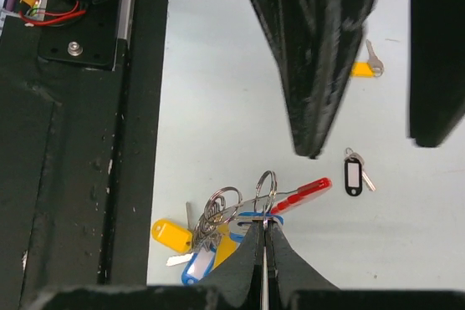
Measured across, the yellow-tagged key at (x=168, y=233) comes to 2.3 cm.
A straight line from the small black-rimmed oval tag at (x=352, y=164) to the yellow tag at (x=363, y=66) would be 14.5 cm long.
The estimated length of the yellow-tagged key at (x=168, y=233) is 4.2 cm.
